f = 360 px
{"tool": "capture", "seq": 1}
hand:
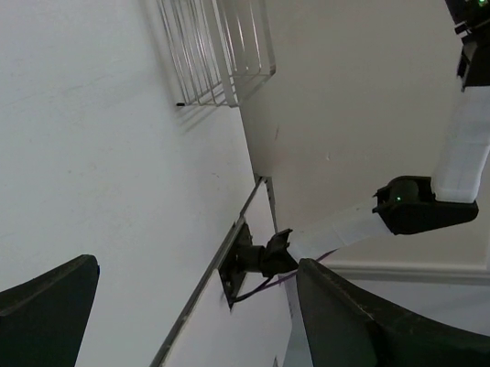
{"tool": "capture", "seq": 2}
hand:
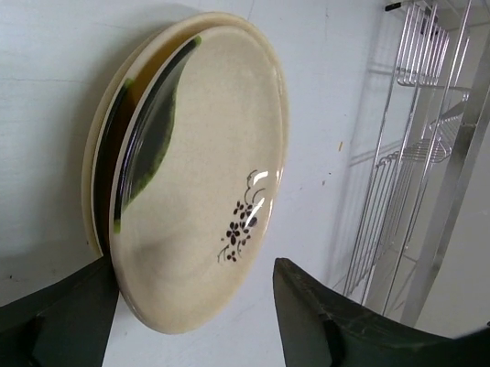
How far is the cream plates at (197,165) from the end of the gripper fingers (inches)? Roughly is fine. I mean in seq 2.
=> 2 inches
